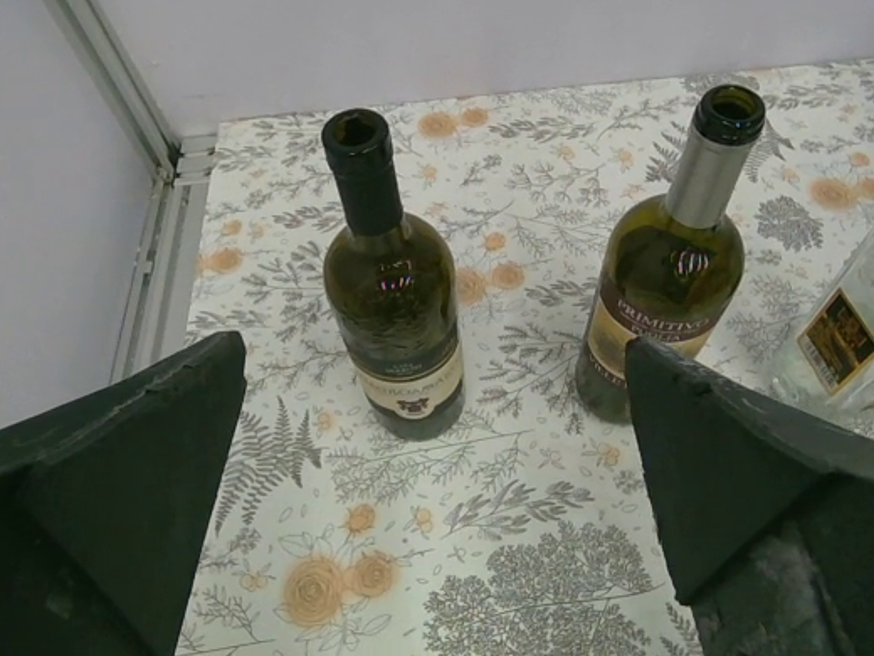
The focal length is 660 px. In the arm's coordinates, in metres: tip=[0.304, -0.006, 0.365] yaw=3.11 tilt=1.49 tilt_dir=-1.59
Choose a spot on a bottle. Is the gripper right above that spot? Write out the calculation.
Bottle: at (674, 254)
Where the gripper would land: (470, 602)
Error right in the picture ≈ 0.114 m
Error up in the picture ≈ 0.132 m
Picture right, in the arm's axes = (cos(yaw), sin(yaw)) = (cos(3.11), sin(3.11)) = (-1.000, 0.032)
Picture up, in the arm's axes = (-sin(yaw), cos(yaw)) = (-0.032, -1.000)
Move = error right × picture right + error up × picture up = 0.114 × (-1.000, 0.032) + 0.132 × (-0.032, -1.000) = (-0.118, -0.128) m
Target = tip + move = (0.304, -0.006) + (-0.118, -0.128) = (0.186, -0.134) m
Distance to move = √((-0.118)² + (-0.128)²) = 0.174 m
Lined up (within 0.02 m)? 0.174 ≥ 0.02, so no
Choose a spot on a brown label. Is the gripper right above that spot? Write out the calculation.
Brown label: at (837, 343)
Where the gripper would land: (470, 602)
Error right in the picture ≈ 0.240 m
Error up in the picture ≈ 0.132 m
Picture right, in the arm's axes = (cos(yaw), sin(yaw)) = (cos(3.11), sin(3.11)) = (-1.000, 0.032)
Picture up, in the arm's axes = (-sin(yaw), cos(yaw)) = (-0.032, -1.000)
Move = error right × picture right + error up × picture up = 0.240 × (-1.000, 0.032) + 0.132 × (-0.032, -1.000) = (-0.244, -0.124) m
Target = tip + move = (0.304, -0.006) + (-0.244, -0.124) = (0.060, -0.130) m
Distance to move = √((-0.244)² + (-0.124)²) = 0.274 m
Lined up (within 0.02 m)? 0.274 ≥ 0.02, so no
